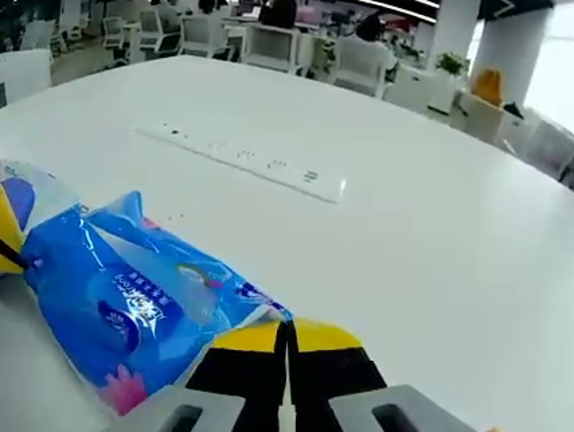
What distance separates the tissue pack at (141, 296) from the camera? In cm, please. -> about 9.0 centimetres
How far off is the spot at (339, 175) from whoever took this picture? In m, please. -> about 0.350 metres
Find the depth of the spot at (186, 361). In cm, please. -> about 8.5 centimetres
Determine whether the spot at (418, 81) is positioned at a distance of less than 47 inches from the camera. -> no
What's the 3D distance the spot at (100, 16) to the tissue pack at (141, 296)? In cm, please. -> about 600.9 centimetres
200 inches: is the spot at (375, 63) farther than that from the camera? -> no
